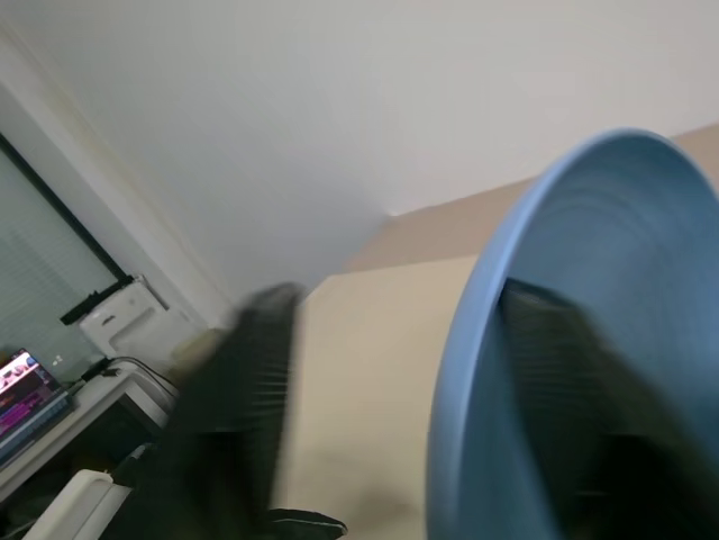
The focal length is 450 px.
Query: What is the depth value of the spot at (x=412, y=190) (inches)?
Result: 32.2 in.
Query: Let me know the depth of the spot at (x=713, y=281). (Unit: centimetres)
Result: 16.7 cm.
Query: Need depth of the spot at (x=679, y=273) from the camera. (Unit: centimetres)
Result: 16.5 cm.
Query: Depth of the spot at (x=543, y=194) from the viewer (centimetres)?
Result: 10.1 cm.
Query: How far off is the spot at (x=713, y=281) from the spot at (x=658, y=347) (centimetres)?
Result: 3.4 cm.
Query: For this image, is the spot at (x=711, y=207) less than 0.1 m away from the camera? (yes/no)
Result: No.
